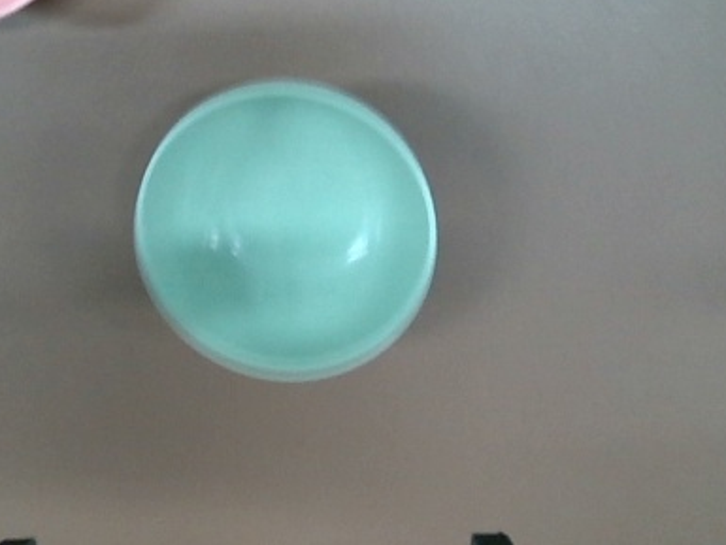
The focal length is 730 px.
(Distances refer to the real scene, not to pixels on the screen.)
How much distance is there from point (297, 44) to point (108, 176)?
4.73 inches

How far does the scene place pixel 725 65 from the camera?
1.131ft

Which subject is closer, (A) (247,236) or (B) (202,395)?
(A) (247,236)

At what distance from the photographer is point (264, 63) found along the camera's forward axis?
13.86 inches

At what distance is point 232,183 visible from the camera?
14.22 inches

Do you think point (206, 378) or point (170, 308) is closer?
point (170, 308)

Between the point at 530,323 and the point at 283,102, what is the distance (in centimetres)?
17.3

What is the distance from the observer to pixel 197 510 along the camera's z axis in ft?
1.464

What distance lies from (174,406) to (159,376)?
0.021 metres

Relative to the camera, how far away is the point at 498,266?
0.383m

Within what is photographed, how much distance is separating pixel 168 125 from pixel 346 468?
220 mm

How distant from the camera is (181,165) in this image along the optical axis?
13.58 inches

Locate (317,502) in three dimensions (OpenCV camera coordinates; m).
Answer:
(-0.028, 0.139, 0.440)

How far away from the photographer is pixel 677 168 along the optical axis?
14.25 inches

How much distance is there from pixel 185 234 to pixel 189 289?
28 millimetres

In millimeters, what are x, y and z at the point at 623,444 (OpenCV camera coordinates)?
(144, 96, 416)

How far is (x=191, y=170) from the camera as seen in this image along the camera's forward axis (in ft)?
1.144

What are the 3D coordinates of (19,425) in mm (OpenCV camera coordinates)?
(-210, 94, 431)

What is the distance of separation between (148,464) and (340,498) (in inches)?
4.68

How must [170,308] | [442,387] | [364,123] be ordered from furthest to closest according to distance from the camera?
[442,387]
[170,308]
[364,123]

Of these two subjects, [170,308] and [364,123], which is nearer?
[364,123]

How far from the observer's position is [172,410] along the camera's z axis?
42.2cm

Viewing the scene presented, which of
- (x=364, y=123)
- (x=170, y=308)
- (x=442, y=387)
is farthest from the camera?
(x=442, y=387)
